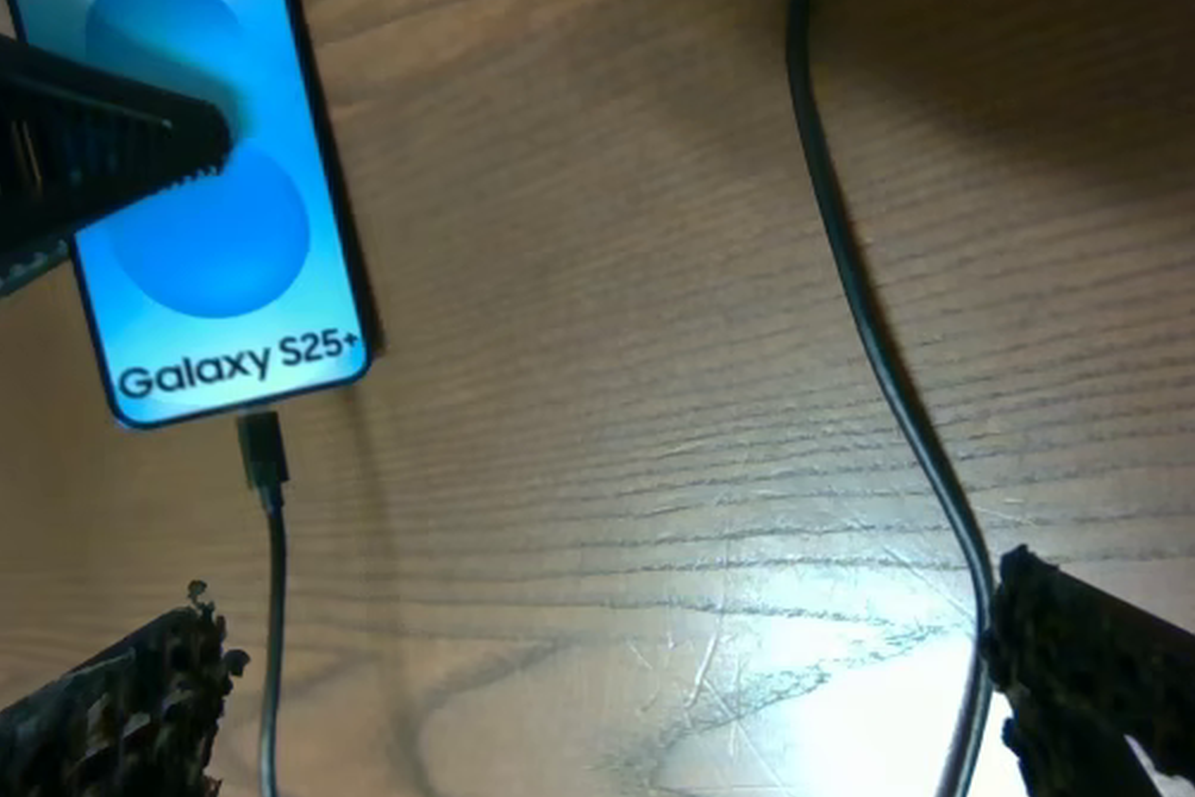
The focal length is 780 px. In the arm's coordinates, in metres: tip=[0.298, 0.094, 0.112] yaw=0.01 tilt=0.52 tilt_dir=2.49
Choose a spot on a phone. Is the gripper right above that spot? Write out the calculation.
Phone: pixel (224, 289)
Where the gripper would land: (767, 455)
Gap right in the picture ≈ -0.160 m
Gap up in the picture ≈ 0.044 m
Picture right, in the arm's axes = (cos(yaw), sin(yaw)) = (cos(0.01), sin(0.01)) = (1.000, 0.010)
Picture up, in the arm's axes = (-sin(yaw), cos(yaw)) = (-0.010, 1.000)
Move = gap right × picture right + gap up × picture up = -0.160 × (1.000, 0.010) + 0.044 × (-0.010, 1.000) = (-0.160, 0.042) m
New position = tip + move = (0.298, 0.094) + (-0.160, 0.042) = (0.138, 0.136) m
Distance to move = √((-0.160)² + 0.042²) = 0.165 m
Lined up (within 0.02 m)? 0.165 ≥ 0.02, so no
